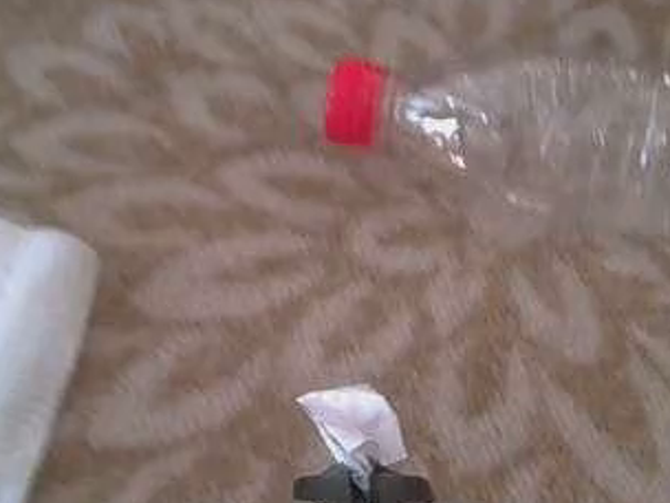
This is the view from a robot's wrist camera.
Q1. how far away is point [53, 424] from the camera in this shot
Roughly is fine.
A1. The depth is 27 centimeters.

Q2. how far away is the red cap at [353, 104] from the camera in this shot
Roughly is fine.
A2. The depth is 31 centimeters.

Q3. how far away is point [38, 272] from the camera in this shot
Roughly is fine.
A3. The depth is 29 centimeters.

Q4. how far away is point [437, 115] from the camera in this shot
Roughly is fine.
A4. The depth is 32 centimeters.

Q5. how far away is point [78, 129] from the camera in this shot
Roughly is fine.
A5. The depth is 36 centimeters.

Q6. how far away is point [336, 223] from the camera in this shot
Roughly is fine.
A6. The depth is 33 centimeters.

